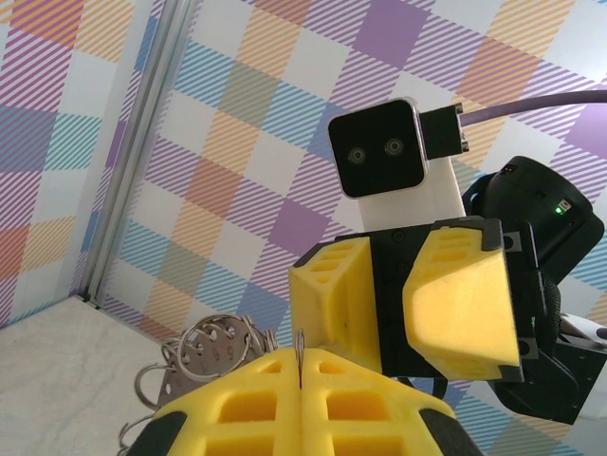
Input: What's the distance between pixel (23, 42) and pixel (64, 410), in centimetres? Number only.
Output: 46.4
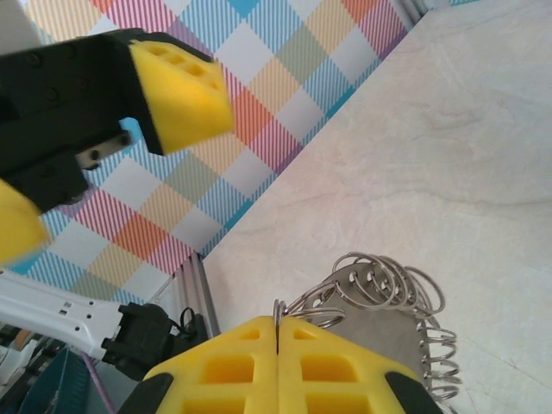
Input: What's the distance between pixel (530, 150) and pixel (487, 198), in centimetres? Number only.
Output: 6.6
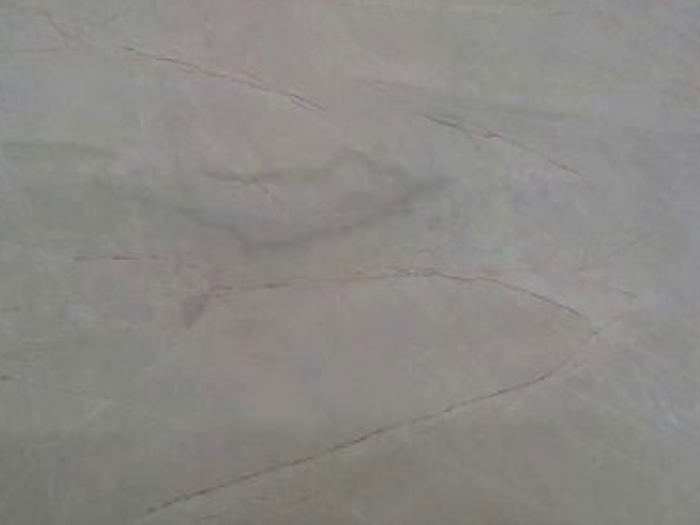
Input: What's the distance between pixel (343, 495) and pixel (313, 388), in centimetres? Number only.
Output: 2.7
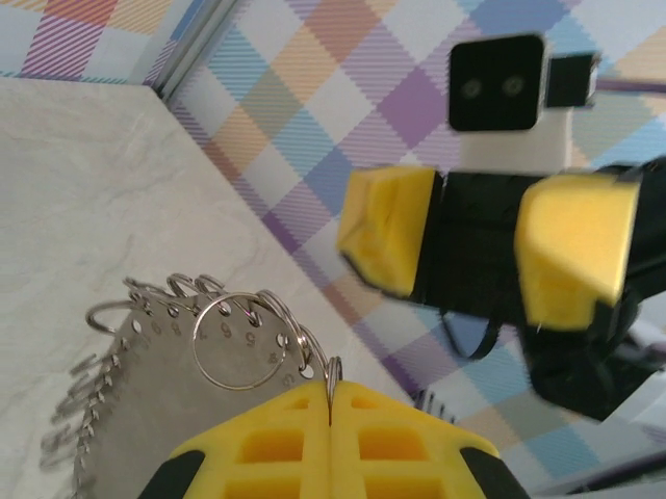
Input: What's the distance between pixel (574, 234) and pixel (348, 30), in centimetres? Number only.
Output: 61.6
